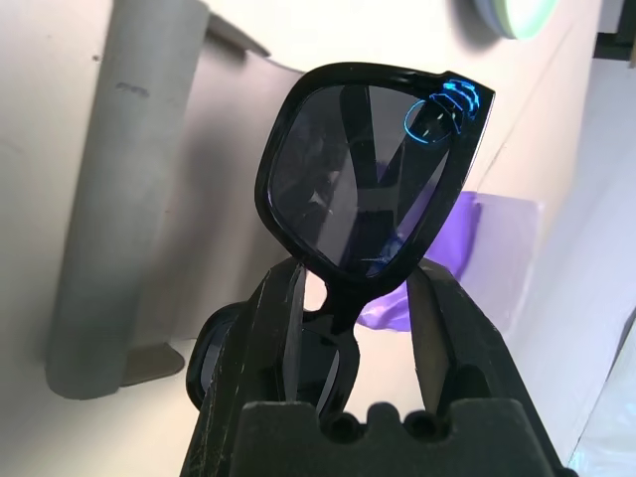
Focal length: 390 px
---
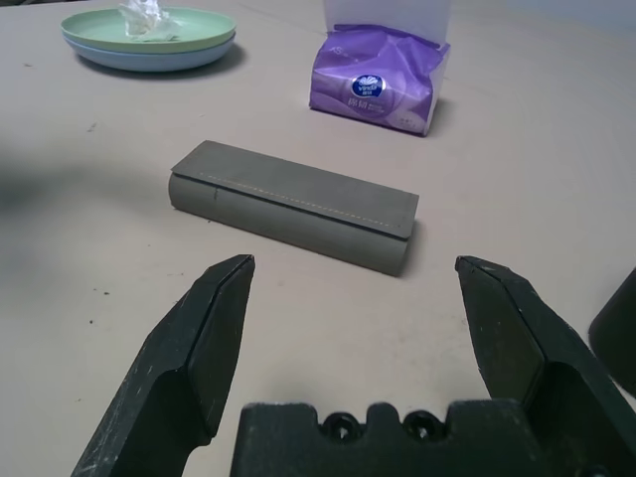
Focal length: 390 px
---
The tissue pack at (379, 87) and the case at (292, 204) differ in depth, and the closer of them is the case.
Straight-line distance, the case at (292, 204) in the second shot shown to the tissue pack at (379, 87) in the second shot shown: one hundred eighty millimetres.
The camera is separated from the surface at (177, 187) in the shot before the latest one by one hundred seventy millimetres.
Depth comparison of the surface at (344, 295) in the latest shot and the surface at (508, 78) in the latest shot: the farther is the surface at (508, 78) in the latest shot.
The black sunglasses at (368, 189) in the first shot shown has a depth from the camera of one hundred seven millimetres.
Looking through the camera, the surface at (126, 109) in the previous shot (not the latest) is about one hundred thirty-two millimetres away.
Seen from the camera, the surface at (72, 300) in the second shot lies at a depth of one hundred ninety-two millimetres.
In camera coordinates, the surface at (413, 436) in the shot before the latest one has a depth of sixty-one millimetres.
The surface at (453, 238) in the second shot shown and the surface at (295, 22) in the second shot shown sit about five hundred thirty-three millimetres from each other.
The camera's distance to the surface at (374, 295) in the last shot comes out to two hundred sixteen millimetres.
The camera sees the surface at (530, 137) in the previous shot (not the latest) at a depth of five hundred seventy-three millimetres.
